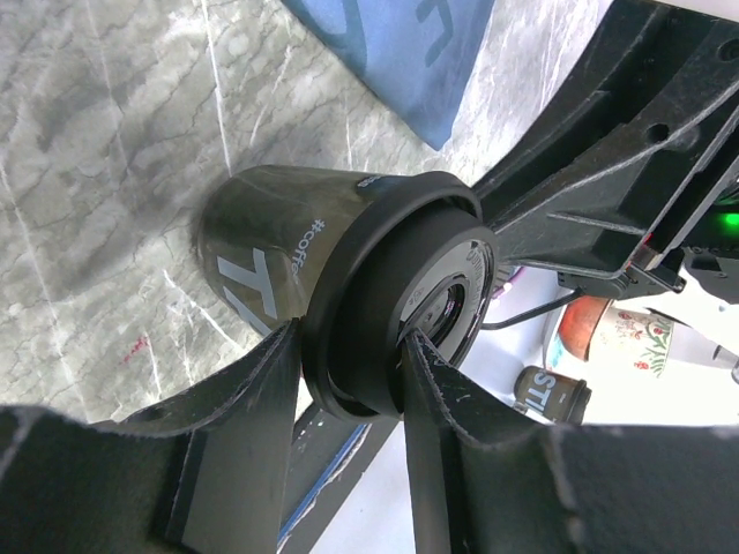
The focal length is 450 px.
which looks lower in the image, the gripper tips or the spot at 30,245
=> The gripper tips
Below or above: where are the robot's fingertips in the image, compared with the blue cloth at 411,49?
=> Below
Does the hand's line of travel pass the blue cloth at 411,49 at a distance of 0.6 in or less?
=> No
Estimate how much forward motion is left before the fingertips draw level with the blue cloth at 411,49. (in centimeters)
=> 16.7
